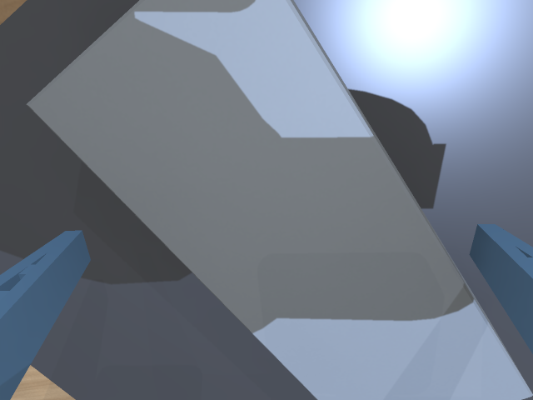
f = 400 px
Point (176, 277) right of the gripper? no
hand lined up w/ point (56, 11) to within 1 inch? no
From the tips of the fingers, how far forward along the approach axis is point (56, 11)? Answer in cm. 2.5
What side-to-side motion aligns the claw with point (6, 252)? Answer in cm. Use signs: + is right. -8.5
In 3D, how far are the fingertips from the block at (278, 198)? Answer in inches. 0.6
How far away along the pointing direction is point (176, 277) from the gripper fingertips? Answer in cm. 2.5
